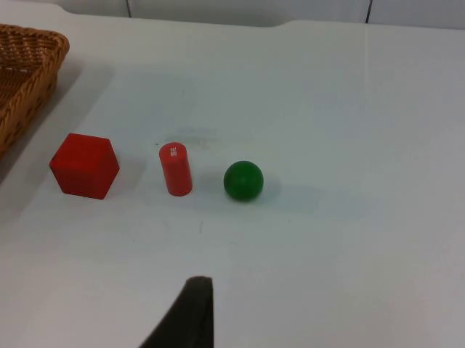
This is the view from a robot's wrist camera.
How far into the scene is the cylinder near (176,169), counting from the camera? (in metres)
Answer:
0.460 m, roughly.
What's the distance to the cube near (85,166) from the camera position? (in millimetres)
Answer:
459 mm.
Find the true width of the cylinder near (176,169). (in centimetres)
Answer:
The cylinder near (176,169): about 2.9 cm.
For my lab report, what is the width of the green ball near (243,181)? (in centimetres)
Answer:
Just about 4.3 cm.
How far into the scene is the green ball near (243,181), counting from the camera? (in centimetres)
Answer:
Close to 46.1 cm.
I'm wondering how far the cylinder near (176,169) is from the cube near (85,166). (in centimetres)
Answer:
Just about 9.3 cm.
